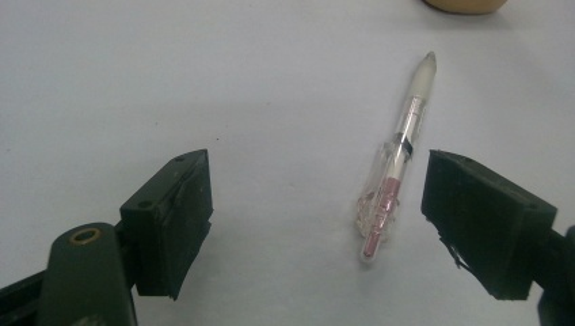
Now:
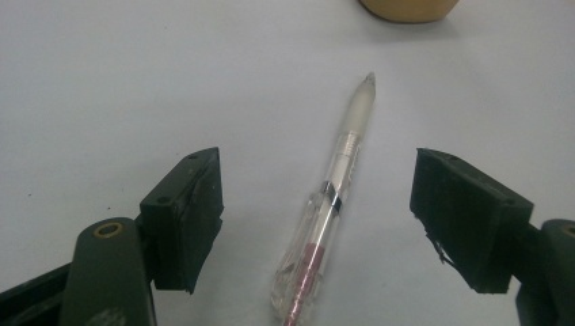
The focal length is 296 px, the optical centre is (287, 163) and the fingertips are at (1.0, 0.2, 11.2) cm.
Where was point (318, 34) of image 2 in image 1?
[381, 19]
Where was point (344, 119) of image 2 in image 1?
[407, 89]
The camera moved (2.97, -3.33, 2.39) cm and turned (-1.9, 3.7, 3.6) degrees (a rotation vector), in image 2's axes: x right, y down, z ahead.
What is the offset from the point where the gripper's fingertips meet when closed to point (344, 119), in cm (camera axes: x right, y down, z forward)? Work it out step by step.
Same point in image 1: (407, 89)
Lens distortion: small
Without the rotation = (407, 89) rotated by (1.9, -3.7, -3.6) degrees = (381, 74)
Parallax in y = 74 - 119 = -45 px
Pixels from centre = 74 - 163 = -89 px
Depth = (focal length * move down - pixels from centre * move ahead) / parallax = (296 * (-3.33) - (-89) * 2.39) / (-45) = (-985.68 - (-212.71)) / (-45) = -772.97 / (-45) = 17.2 cm
Right of the camera = (x - centre x) * depth / focal length = (344 - 287) * 17.2 / 296 = 3.3 cm
Down from the camera = (y - centre y) * depth / focal length = (119 - 163) * 17.2 / 296 = -2.6 cm
From the fingertips = (right, down, depth) - fingertips = (3.3, -2.6, 17.2) - (1.0, 0.2, 11.2) = (2.3, -2.8, 6.0) cm
Between the fingers? no
